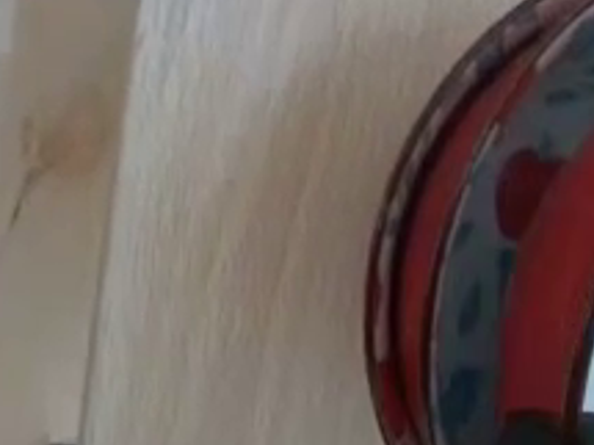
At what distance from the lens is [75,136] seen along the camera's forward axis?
0.319 metres

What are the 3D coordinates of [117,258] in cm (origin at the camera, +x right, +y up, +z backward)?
(-3.3, -0.7, -18.0)

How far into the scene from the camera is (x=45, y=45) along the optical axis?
31.3 cm

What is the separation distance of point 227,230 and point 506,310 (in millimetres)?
77

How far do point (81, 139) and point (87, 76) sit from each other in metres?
0.021

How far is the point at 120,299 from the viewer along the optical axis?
181 millimetres

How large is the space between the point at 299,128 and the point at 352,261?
30 mm

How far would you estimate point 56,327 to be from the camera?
1.066 ft

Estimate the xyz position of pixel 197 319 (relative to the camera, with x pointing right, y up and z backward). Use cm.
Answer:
(-1.9, -1.9, -18.5)

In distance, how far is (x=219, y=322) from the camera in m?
0.186

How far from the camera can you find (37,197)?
0.318 m

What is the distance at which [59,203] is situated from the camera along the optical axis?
1.050ft

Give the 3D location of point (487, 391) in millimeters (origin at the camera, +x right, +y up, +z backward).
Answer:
(26, -23, -121)

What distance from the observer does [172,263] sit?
0.183m

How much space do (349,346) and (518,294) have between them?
0.268 ft

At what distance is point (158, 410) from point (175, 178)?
0.046 m

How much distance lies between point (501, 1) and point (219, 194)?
73 millimetres

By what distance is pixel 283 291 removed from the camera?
0.189m
